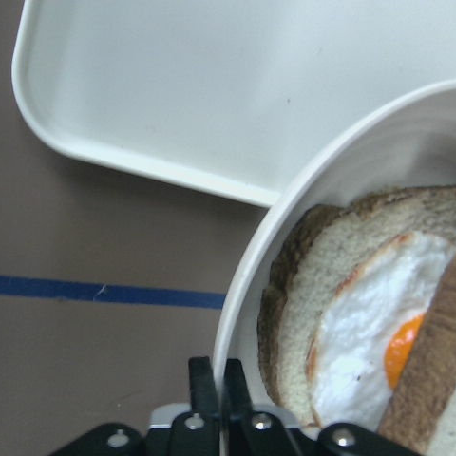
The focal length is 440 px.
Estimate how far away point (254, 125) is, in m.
0.25
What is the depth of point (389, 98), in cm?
28.3
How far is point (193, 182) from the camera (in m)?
0.23
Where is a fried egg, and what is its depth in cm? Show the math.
Position in the image: (363, 341)
Endpoints: (326, 307), (412, 345)
Span in the image = sqrt((412 - 326)^2 + (345 - 307)^2) = 94 px
Physical span ≈ 3.4 cm
Distance from the camera = focal length * physical span / span in the image = 440 * 3.4 / 94 = 15.9 cm
